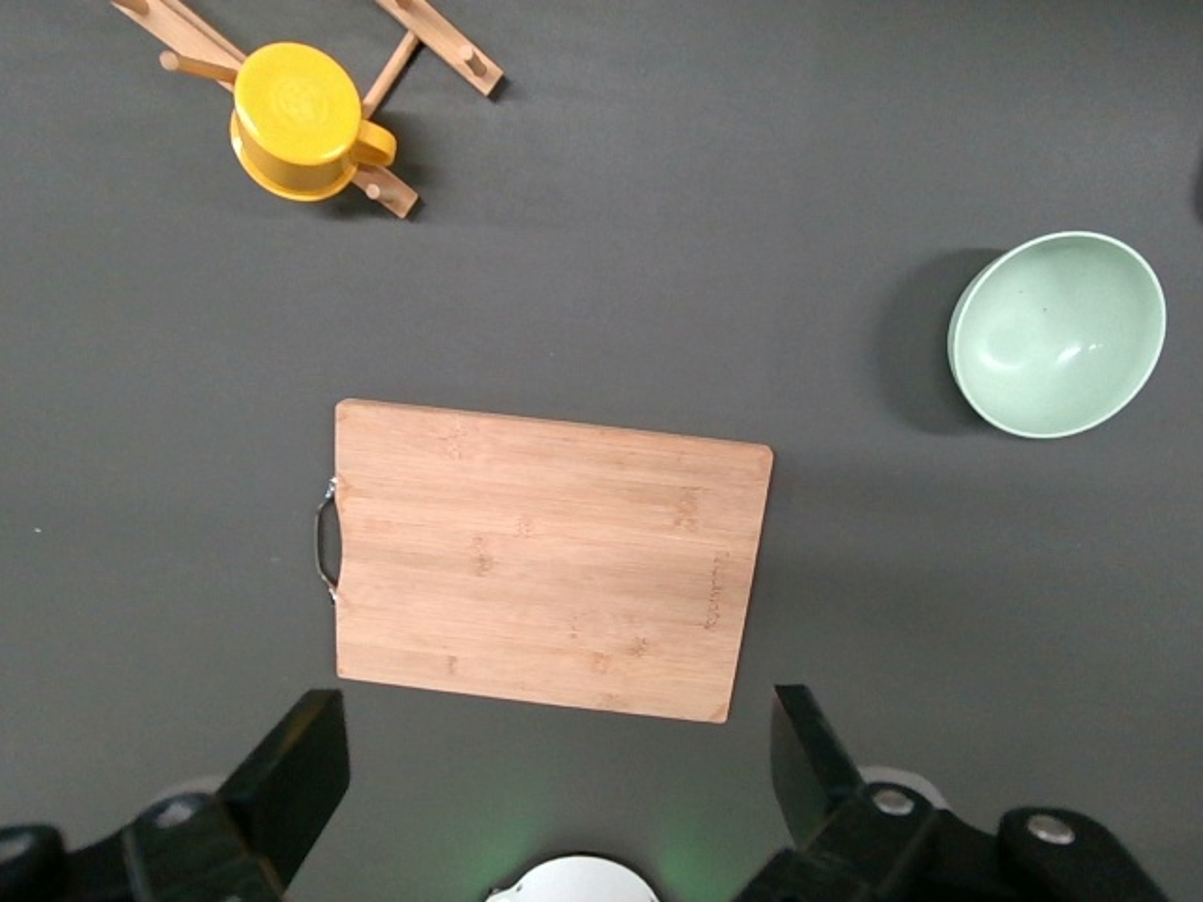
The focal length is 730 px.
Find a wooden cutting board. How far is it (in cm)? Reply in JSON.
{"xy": [532, 559], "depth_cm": 57.3}
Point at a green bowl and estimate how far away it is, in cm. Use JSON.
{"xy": [1059, 327], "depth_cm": 51.4}
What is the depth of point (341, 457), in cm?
55.9
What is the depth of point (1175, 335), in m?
0.521
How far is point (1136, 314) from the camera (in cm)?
47.9
